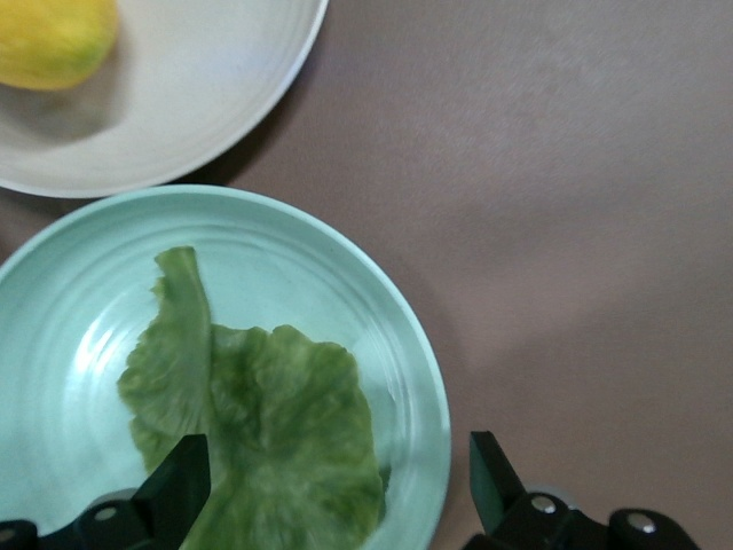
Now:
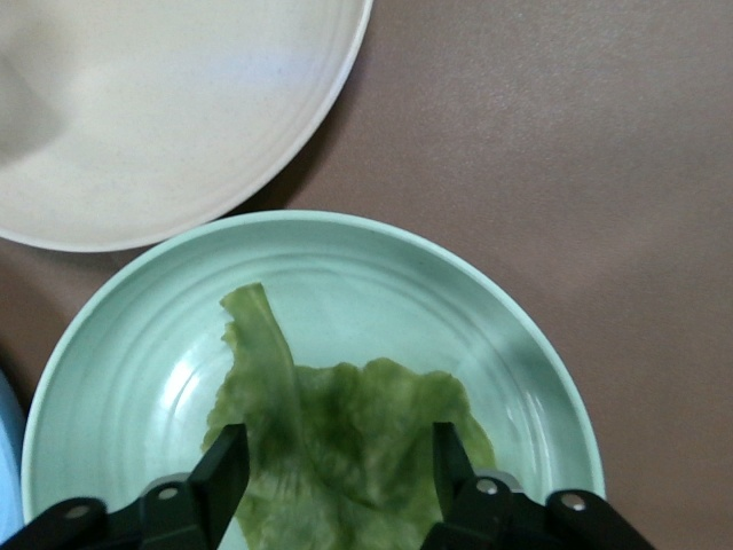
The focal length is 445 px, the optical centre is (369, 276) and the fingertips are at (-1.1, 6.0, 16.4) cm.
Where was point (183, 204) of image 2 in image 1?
[133, 167]
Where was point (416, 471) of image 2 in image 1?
[304, 428]
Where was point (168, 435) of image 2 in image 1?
[90, 373]
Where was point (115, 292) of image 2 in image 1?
[57, 235]
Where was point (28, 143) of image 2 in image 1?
out of view
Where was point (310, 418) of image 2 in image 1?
[219, 371]
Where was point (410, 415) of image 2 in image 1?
[304, 377]
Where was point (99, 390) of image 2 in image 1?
[30, 322]
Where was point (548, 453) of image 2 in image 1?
[414, 425]
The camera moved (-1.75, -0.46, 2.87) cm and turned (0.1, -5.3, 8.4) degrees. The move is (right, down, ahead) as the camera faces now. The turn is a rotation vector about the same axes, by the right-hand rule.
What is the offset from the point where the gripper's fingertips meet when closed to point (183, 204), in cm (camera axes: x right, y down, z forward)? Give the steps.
Match in image 1: (133, 167)
Lens distortion: small, but the shift is too small to rely on once the turn is undone
Depth by eye ≈ 16.0 cm
Right of the camera = (x - centre x) × depth / focal length = (183 - 369) × 16.0 / 445 = -6.7 cm
Down from the camera = (y - centre y) × depth / focal length = (204 - 276) × 16.0 / 445 = -2.6 cm
Offset = (right, down, depth) - fingertips = (-6.7, -2.6, 16.0) - (-1.1, 6.0, 16.4) = (-5.6, -8.6, -0.4) cm
Between the fingers? no
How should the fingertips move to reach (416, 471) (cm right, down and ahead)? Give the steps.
Match in image 1: (304, 428)
Lens distortion: small
With the camera's turn undone = (304, 428) rotated by (-0.1, 5.3, -8.4) degrees = (368, 433)
Parallax in x = 368 - 416 = -48 px
Pixels from centre = 368 - 369 = -1 px
Depth = (focal length × move right - pixels from centre × move ahead) / parallax = (445 × (-1.75) - (-1) × 2.87) / (-48) = (-778.75 - (-2.87)) / (-48) = -775.88 / (-48) = 16.2 cm
Right of the camera = (x - centre x) × depth / focal length = (416 - 369) × 16.2 / 445 = 1.7 cm
Down from the camera = (y - centre y) × depth / focal length = (471 - 276) × 16.2 / 445 = 7.1 cm
Offset = (right, down, depth) - fingertips = (1.7, 7.1, 16.2) - (-1.1, 6.0, 16.4) = (2.8, 1.1, -0.2) cm
Between the fingers? maybe
